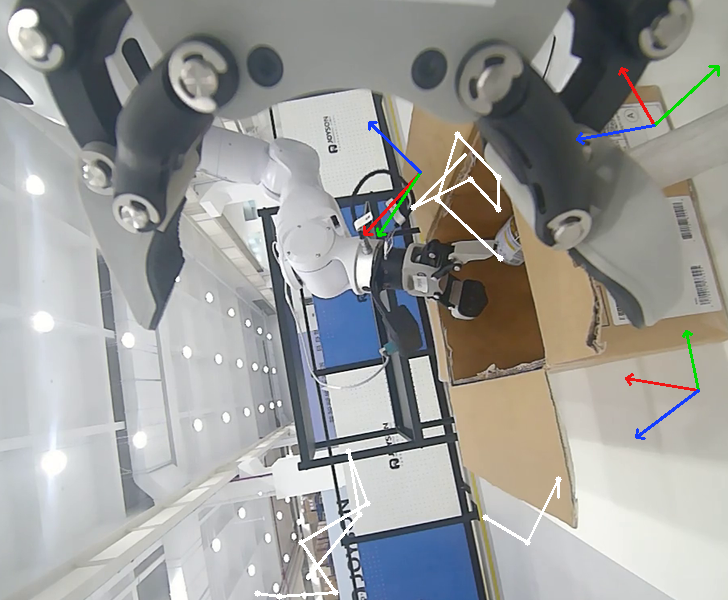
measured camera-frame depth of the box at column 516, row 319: 0.61 m
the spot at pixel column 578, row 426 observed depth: 0.54 m
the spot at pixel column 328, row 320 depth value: 3.45 m
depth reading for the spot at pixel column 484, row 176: 0.47 m
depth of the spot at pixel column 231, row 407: 6.61 m
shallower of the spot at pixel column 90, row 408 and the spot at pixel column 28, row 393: The spot at pixel column 28, row 393
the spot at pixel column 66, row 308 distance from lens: 4.38 m
